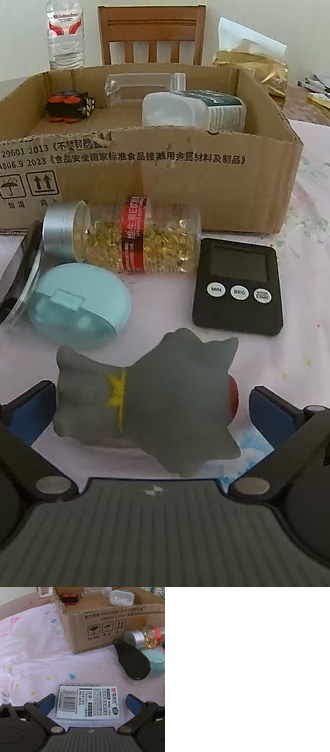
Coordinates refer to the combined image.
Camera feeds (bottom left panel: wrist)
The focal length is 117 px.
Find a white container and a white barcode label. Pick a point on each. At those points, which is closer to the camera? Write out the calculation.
White container: pixel (121, 598), depth ~ 26.0 cm
White barcode label: pixel (88, 703), depth ~ 13.7 cm
Depths: 13.7 < 26.0
Closer: white barcode label
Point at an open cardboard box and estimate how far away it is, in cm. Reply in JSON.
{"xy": [117, 625], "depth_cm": 18.1}
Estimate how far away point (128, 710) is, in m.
0.140
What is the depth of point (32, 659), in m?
0.188
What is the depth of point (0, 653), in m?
0.199
